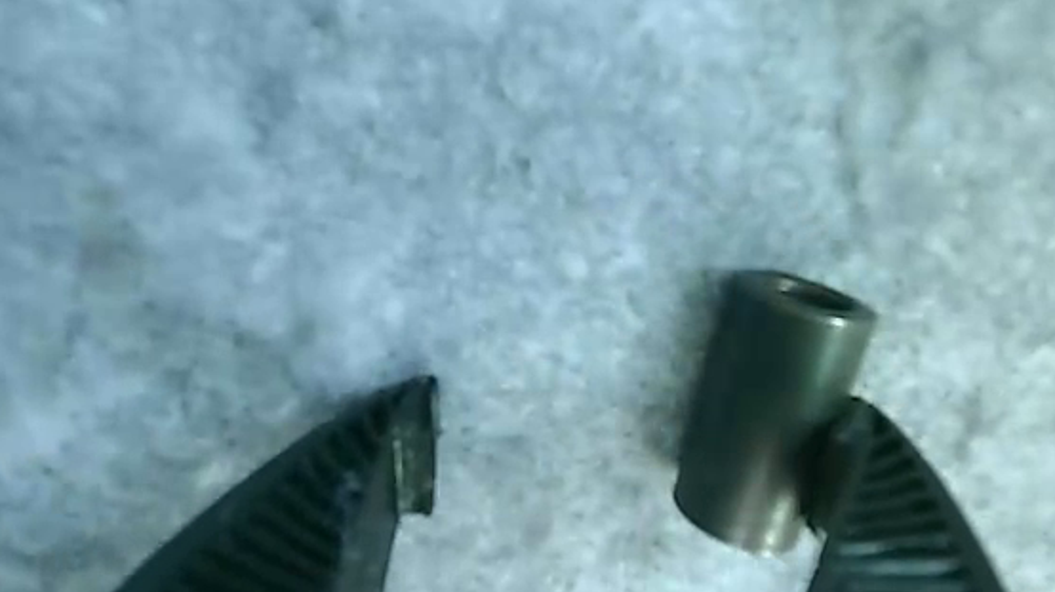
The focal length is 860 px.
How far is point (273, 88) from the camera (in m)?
0.097
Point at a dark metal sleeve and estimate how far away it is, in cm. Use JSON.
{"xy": [791, 339], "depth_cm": 10.3}
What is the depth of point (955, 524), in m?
0.088
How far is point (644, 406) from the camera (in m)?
0.116
